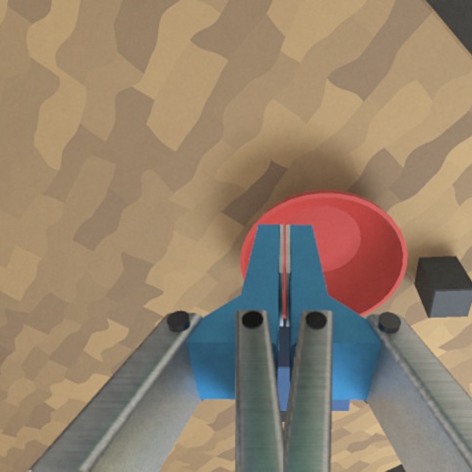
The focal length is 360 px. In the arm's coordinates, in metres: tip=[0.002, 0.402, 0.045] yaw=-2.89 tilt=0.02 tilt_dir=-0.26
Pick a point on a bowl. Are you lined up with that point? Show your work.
Bowl: pixel (343, 245)
Where the gripper would land: (290, 122)
Error right in the image ~ 0.044 m
Error up in the image ~ -0.094 m
Image right, in the arm's axes = (cos(yaw), sin(yaw)) = (cos(-2.89), sin(-2.89)) = (-0.969, -0.249)
Image up, in the arm's axes = (-sin(yaw), cos(yaw)) = (0.249, -0.969)
Move = error right * image right + error up * image up = 0.044 * (-0.969, -0.249) + (-0.094) * (0.249, -0.969) = (-0.066, 0.080) m
New position = tip + move = (0.002, 0.402) + (-0.066, 0.080) = (-0.064, 0.482) m
Length of the move = sqrt((-0.066)**2 + 0.080**2) = 0.104 m
Lined up (within 0.02 m)? 0.104 >= 0.02, so no
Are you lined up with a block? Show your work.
Block: pixel (443, 286)
Where the gripper would land: (290, 122)
Error right in the image ~ 0.115 m
Error up in the image ~ -0.106 m
Image right, in the arm's axes = (cos(yaw), sin(yaw)) = (cos(-2.89), sin(-2.89)) = (-0.969, -0.249)
Image up, in the arm's axes = (-sin(yaw), cos(yaw)) = (0.249, -0.969)
Move = error right * image right + error up * image up = 0.115 * (-0.969, -0.249) + (-0.106) * (0.249, -0.969) = (-0.138, 0.074) m
New position = tip + move = (0.002, 0.402) + (-0.138, 0.074) = (-0.136, 0.476) m
Length of the move = sqrt((-0.138)**2 + 0.074**2) = 0.157 m
Lined up (within 0.02 m)? 0.157 >= 0.02, so no
